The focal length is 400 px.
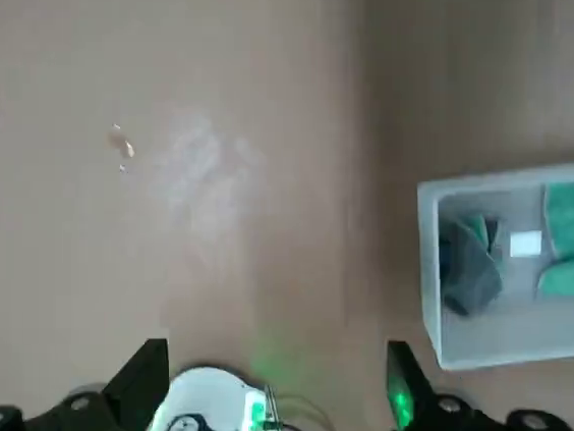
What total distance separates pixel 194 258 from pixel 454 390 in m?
0.481

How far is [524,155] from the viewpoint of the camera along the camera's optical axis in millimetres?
525

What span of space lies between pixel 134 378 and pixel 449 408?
0.282 feet

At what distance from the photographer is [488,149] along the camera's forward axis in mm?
523

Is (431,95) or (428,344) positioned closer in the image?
(431,95)

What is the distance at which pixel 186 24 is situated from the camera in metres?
0.485

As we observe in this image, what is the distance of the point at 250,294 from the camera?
23.65 inches

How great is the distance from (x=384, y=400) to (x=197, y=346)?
0.325 metres

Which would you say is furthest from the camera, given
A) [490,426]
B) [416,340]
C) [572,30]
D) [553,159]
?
[416,340]

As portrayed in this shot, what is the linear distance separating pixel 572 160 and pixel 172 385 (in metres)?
0.665

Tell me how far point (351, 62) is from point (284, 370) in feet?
1.563

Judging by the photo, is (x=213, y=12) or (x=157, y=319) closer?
(x=213, y=12)

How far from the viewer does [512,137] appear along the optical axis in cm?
51.7

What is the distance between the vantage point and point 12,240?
0.583m

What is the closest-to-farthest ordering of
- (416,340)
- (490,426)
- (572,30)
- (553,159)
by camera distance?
(490,426), (572,30), (553,159), (416,340)

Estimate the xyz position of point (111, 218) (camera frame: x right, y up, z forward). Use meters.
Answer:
(-0.249, -0.005, 0.568)

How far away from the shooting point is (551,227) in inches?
21.77

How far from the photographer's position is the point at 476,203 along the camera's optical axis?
54.7cm

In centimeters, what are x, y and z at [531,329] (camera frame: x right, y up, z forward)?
(34.4, -16.0, 53.7)

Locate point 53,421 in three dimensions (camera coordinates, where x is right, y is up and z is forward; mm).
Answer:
(-56, -49, 95)

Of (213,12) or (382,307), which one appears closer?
(213,12)

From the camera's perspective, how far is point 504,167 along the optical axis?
531 mm

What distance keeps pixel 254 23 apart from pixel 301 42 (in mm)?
61
